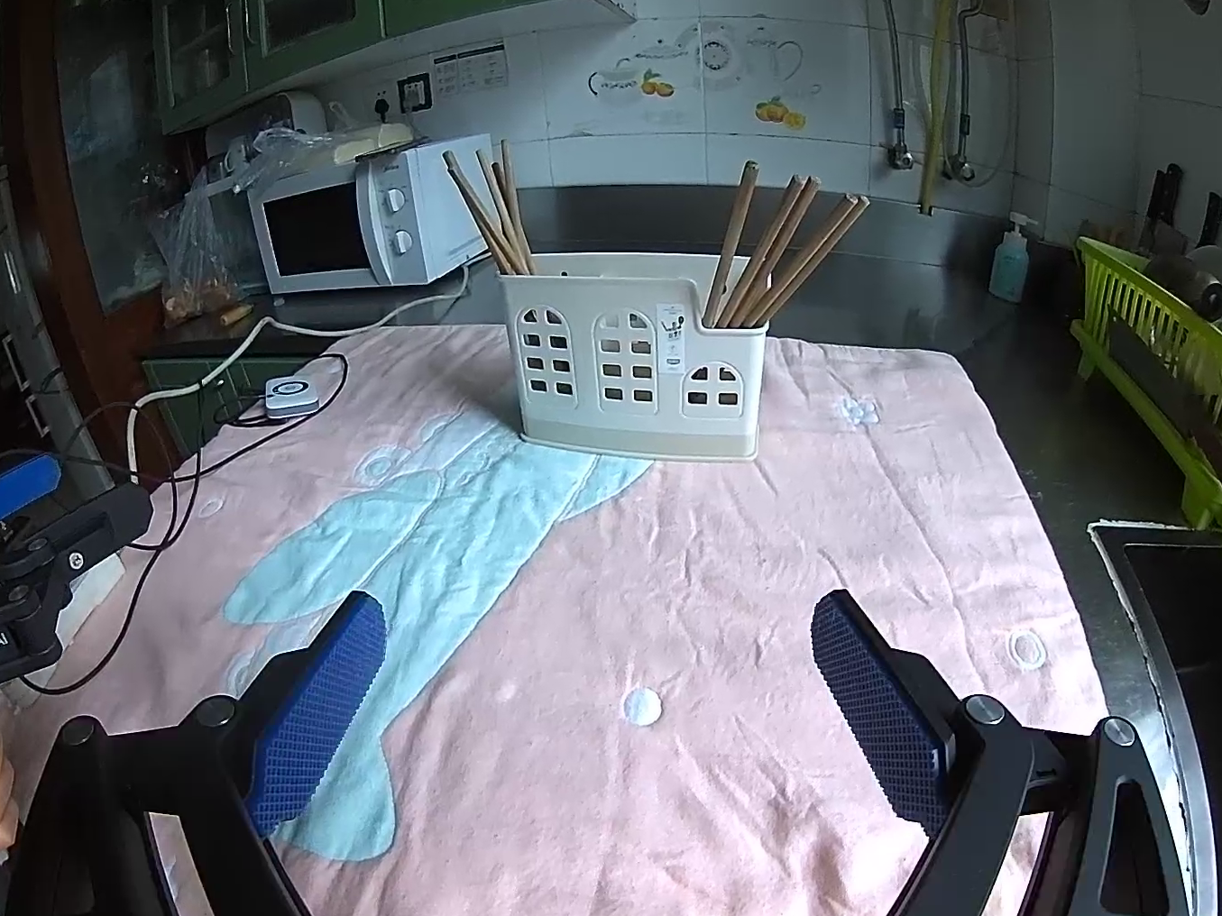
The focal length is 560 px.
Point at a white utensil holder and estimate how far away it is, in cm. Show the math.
Pixel: (608, 378)
Endpoints: (513, 357), (762, 357)
Apparent span = 762 - 513 = 249 px
True span: about 18.6 cm
Depth = focal length * true span / apparent span = 560 * 18.6 / 249 = 41.8 cm
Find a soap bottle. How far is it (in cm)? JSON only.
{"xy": [1009, 263], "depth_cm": 74.3}
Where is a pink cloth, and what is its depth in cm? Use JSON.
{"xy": [729, 849], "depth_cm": 18.6}
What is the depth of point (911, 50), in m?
0.730
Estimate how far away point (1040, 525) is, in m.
0.318
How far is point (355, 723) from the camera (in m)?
0.250
